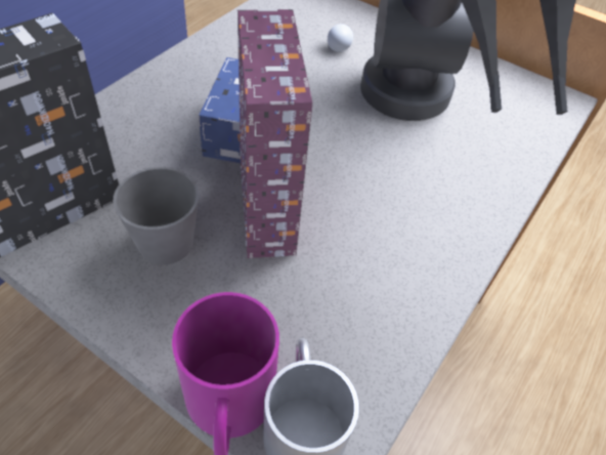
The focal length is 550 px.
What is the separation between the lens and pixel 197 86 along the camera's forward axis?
0.835 meters

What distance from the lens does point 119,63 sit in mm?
1261

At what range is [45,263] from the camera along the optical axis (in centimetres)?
61.7

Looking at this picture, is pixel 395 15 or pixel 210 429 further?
pixel 395 15

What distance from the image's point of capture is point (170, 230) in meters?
0.566

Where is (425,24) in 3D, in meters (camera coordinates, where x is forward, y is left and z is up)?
(0.724, -0.160, 0.266)

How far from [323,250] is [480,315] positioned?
817 mm

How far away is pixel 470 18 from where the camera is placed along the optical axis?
1.324 ft

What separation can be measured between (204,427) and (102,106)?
0.499m

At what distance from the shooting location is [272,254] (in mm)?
642

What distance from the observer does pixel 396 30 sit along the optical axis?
72.8 cm

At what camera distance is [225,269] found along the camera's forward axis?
63.0 centimetres

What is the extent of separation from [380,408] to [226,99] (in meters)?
0.417

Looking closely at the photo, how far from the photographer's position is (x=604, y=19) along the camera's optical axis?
814 mm

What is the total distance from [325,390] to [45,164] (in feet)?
1.211

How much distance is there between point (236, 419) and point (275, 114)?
0.877 ft

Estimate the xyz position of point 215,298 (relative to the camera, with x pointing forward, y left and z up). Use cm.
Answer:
(47.7, 7.6, -6.2)

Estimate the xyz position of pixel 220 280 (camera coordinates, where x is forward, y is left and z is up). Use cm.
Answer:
(62.0, 9.3, -5.9)

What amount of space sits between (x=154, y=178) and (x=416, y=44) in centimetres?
38.9
